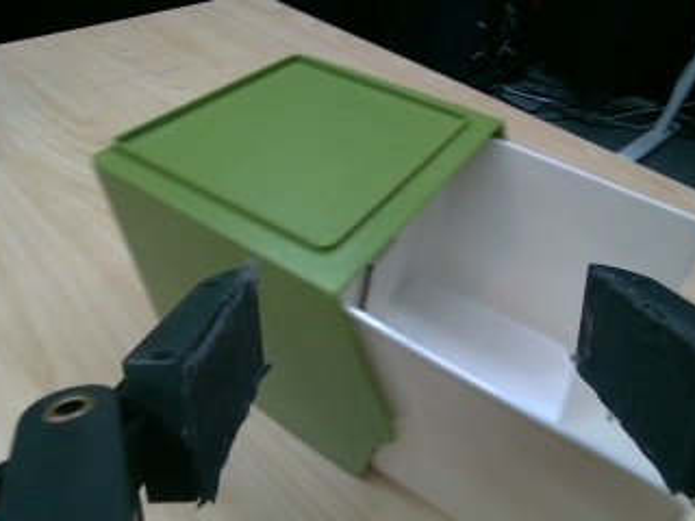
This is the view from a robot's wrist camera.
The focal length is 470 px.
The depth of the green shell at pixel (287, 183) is 18.2cm.
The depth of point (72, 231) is 34.5cm.
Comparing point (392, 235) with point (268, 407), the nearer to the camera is point (392, 235).
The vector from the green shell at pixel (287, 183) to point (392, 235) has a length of 4.7cm.
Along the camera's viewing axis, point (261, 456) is 23.7cm out.
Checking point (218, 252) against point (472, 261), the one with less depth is point (218, 252).
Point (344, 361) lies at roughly 16.4cm from the camera.
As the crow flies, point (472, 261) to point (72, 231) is 27.7cm.
